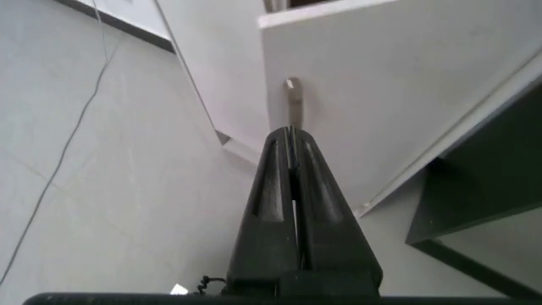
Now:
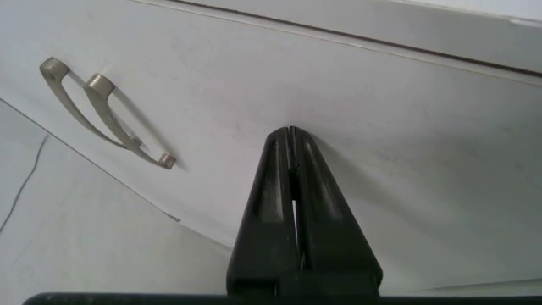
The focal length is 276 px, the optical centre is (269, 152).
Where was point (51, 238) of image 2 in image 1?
[113, 149]
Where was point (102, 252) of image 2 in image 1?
[157, 164]
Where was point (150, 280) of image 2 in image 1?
[197, 190]
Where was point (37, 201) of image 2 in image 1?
[101, 118]
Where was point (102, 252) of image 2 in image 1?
[158, 163]
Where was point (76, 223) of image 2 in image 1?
[136, 138]
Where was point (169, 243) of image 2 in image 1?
[214, 162]
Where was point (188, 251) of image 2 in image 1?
[230, 170]
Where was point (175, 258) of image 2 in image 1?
[219, 175]
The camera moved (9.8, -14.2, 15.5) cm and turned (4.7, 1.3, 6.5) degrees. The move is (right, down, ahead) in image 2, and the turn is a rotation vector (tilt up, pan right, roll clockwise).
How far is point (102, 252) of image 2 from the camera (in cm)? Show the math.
In image 1: (157, 164)
Lens distortion: small
Without the rotation = (157, 164) rotated by (-4.7, -1.3, -6.5) degrees = (152, 200)
Parallax in y = 200 - 252 = -52 px
Pixels from centre = 200 - 152 = 48 px
Depth = (focal length · move down - pixels from centre · move ahead) / parallax = (276 · (-14.2) - 48 · 15.5) / (-52) = (-3919.2 - 744) / (-52) = -4663.2 / (-52) = 89.7 cm
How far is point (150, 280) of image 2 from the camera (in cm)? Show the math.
In image 1: (197, 190)
Lens distortion: small
Without the rotation = (197, 190) rotated by (-4.7, -1.3, -6.5) degrees = (195, 222)
Parallax in y = 222 - 280 = -58 px
Pixels from centre = 222 - 152 = 70 px
Depth = (focal length · move down - pixels from centre · move ahead) / parallax = (276 · (-14.2) - 70 · 15.5) / (-58) = (-3919.2 - 1085) / (-58) = -5004.2 / (-58) = 86.3 cm
